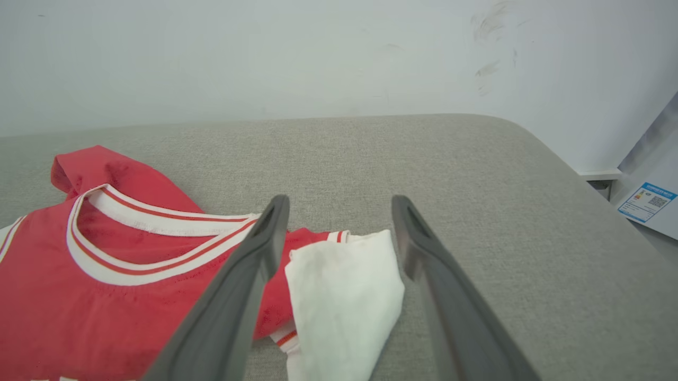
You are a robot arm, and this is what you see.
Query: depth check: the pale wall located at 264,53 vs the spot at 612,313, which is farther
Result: the pale wall located at 264,53
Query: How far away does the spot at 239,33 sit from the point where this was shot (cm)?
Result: approximately 47.0 centimeters
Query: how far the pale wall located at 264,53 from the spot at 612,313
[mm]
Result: approximately 587 millimeters
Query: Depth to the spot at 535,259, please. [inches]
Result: approximately 8.5 inches
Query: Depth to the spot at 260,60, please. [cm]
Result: approximately 50.2 centimeters
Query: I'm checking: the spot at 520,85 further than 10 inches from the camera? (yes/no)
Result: yes
